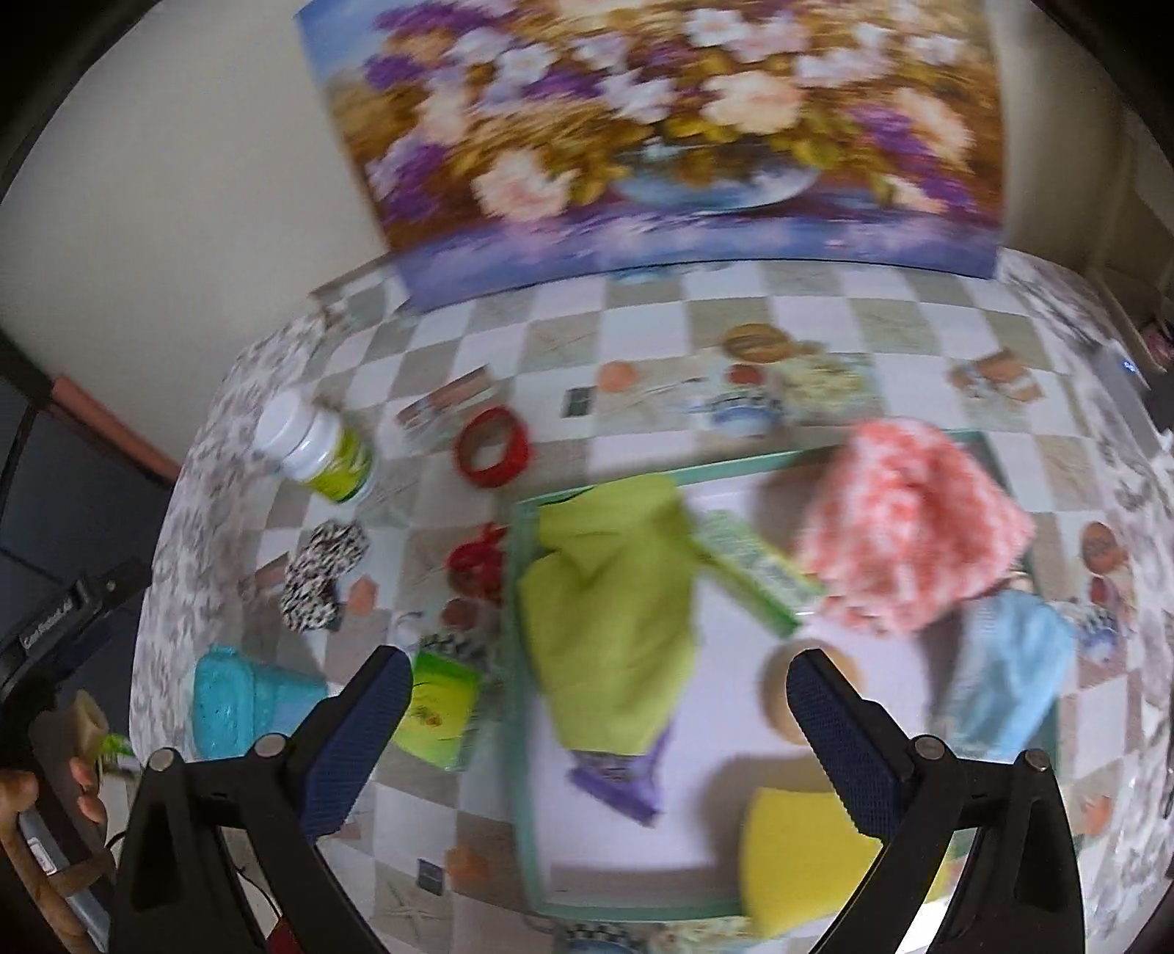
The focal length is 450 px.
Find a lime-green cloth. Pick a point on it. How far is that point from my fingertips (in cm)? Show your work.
Where the fingertips would meet: at (599, 641), depth ≈ 12.9 cm
Lime-green cloth: at (609, 601), depth ≈ 21.6 cm
Ahead = object depth - fingertip depth = 21.6 - 12.9 = 8.7 cm
Right of the fingertips ≈ 0.6 cm
Down from the fingertips ≈ 0.4 cm
Distance = √(ahead² + right² + down²) = √(8.7² + 0.6² + 0.4²) = 8.7 cm
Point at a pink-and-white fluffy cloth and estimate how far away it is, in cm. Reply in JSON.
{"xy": [910, 531], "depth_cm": 18.9}
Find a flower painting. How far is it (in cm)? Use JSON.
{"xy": [519, 140], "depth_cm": 26.5}
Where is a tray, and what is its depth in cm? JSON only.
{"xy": [588, 862], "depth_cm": 19.1}
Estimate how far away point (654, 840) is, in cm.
18.8
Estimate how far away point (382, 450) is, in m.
0.347
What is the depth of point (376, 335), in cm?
42.6
